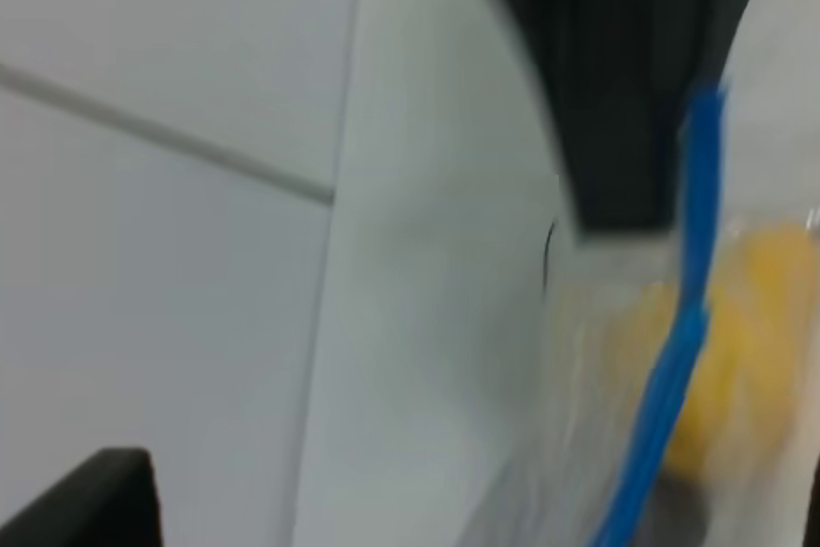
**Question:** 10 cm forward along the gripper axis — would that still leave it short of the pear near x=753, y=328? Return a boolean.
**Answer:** true

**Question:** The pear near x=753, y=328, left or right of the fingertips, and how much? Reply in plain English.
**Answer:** The horizontal offset in the image from the tool tip to the pear near x=753, y=328 is 10.6 cm right.

